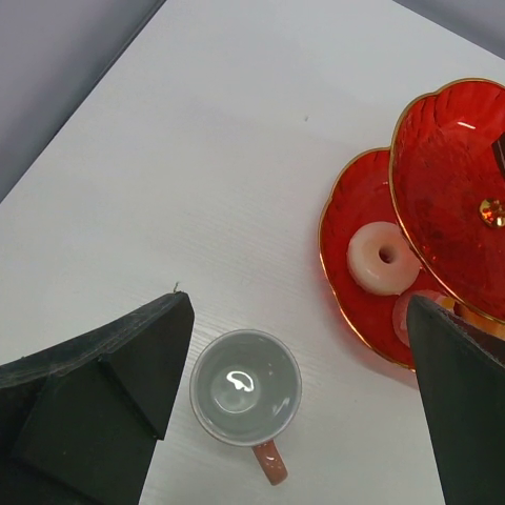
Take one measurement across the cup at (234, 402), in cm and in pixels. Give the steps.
Physical size ≈ 6.3 cm
Edges: (191, 394), (294, 413)
Size in pixels = √((294 - 191)² + (413 - 394)²) = 105 px
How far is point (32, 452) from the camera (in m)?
0.065
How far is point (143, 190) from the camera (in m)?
0.373
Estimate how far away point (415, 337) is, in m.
0.139
